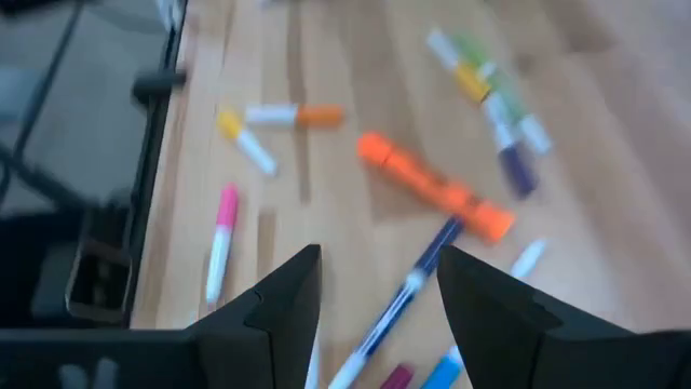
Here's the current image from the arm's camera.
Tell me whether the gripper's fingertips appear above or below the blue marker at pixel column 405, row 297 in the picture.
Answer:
above
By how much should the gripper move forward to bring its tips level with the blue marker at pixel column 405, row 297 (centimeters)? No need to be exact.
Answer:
approximately 8 centimetres
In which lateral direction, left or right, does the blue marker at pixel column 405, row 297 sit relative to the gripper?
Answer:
right
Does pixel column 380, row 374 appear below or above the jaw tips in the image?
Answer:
below
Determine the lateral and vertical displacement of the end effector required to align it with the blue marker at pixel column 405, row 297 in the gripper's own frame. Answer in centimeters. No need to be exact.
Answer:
right by 3 centimetres, down by 8 centimetres
